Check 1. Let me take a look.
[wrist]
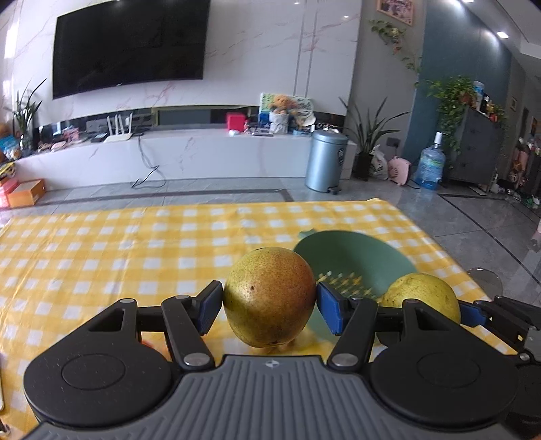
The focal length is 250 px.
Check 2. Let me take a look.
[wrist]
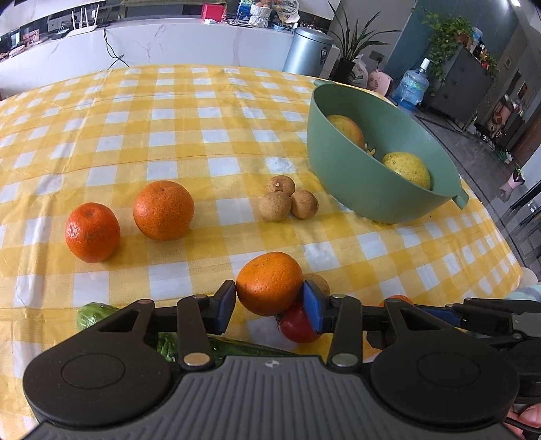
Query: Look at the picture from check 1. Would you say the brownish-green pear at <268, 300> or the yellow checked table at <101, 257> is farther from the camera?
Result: The yellow checked table
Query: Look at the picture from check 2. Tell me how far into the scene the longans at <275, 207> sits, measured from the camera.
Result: 21.1 cm
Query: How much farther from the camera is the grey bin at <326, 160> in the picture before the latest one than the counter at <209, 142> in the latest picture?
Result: 134.2 cm
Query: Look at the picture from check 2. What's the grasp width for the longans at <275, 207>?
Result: 2.8 cm
